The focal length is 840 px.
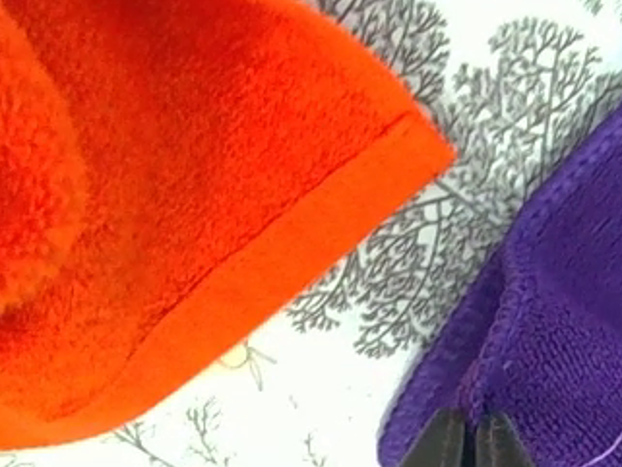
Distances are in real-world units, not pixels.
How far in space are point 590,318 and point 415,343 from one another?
0.124 ft

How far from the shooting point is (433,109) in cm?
16.6

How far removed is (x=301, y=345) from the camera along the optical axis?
17.9 centimetres

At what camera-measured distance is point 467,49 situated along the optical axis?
0.163 meters

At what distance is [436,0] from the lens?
16.1 centimetres

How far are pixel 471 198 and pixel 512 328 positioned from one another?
28 mm

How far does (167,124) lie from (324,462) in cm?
8.0

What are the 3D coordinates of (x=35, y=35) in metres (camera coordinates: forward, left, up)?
(0.135, 0.039, 0.028)

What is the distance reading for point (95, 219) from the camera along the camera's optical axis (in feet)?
0.469

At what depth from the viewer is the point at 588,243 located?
0.166m

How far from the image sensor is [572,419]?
165 millimetres

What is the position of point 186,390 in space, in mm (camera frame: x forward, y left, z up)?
(182, 25, -33)

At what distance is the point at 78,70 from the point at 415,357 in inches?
3.41

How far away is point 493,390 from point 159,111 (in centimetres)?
8.1

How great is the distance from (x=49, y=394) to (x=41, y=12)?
0.066 m

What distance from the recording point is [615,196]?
0.163m

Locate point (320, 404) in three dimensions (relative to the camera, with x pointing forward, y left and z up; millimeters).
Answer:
(182, -3, -37)

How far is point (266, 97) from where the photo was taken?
0.527ft
